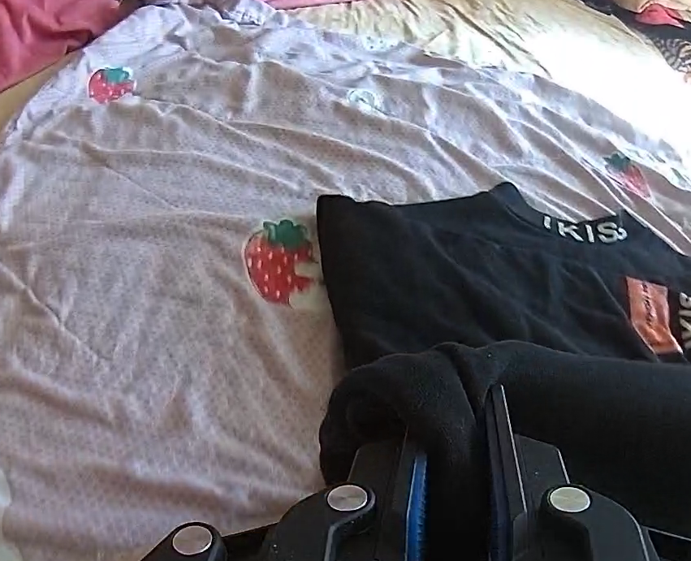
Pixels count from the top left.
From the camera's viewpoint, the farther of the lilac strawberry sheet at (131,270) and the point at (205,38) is the point at (205,38).
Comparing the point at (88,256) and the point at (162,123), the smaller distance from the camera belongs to the point at (88,256).
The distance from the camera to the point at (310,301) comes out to 309 millimeters.
